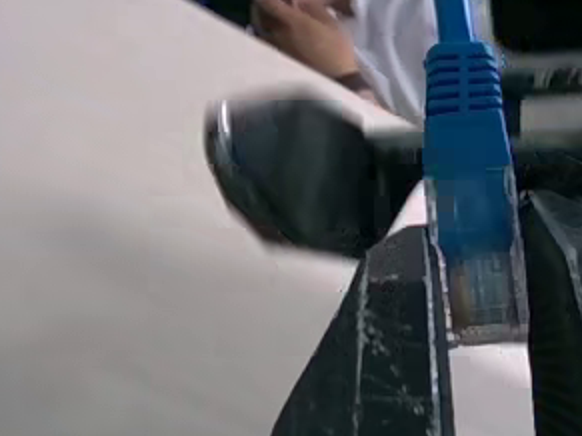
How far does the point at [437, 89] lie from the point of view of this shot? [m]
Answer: 0.11 m
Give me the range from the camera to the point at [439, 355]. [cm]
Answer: 7 cm
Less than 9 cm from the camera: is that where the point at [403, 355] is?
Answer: Yep
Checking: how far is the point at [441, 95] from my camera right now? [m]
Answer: 0.11 m
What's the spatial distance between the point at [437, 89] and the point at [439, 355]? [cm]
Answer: 5 cm
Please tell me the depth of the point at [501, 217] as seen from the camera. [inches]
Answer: 4 in
